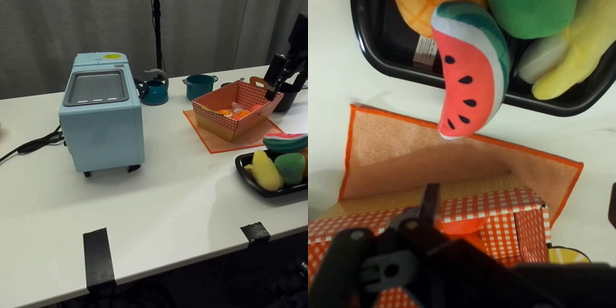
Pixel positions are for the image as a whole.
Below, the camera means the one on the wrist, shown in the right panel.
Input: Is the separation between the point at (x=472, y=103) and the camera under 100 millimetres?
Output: no
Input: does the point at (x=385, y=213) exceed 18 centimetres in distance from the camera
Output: yes
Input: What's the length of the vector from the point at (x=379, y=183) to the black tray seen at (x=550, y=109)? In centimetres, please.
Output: 22.0 centimetres
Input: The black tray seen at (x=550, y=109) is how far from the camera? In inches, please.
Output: 12.5 inches
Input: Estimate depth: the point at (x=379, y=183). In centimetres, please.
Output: 38.9 centimetres
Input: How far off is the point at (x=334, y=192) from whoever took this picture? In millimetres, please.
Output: 399 millimetres
